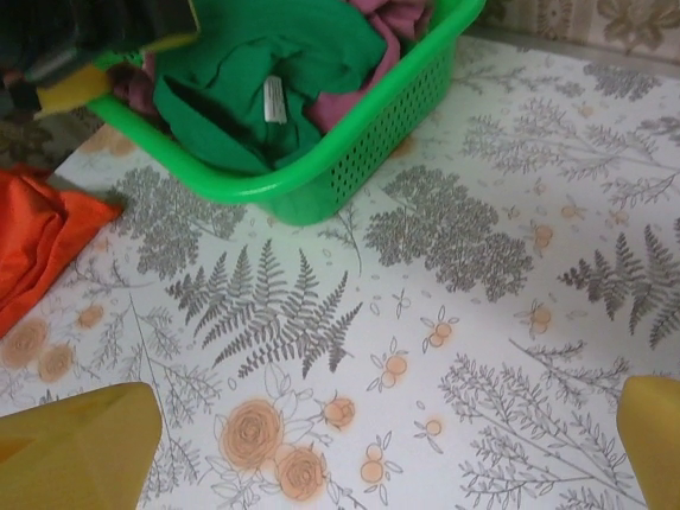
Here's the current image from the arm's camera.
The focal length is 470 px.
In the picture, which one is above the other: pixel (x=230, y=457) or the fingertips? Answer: The fingertips.
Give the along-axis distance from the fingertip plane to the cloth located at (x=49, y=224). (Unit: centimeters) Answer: Around 27.0 cm.
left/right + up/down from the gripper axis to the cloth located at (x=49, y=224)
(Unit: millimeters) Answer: 270 mm left and 85 mm down.
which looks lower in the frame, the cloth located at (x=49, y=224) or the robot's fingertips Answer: The robot's fingertips.
